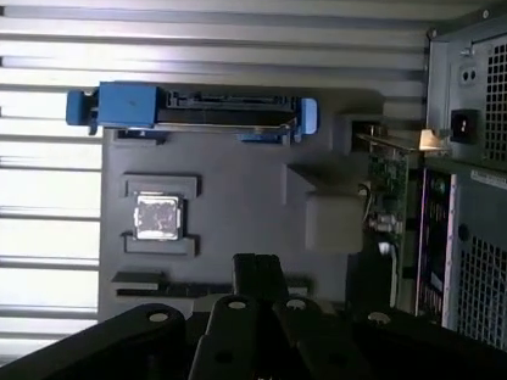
[request] How broad is the square silver processor seen at 157,212? (in centimetres) Round it.
[reply] 3
[request] How far off is the square silver processor seen at 157,212 from whoever took this picture? (in centimetres) Round it.
[reply] 36
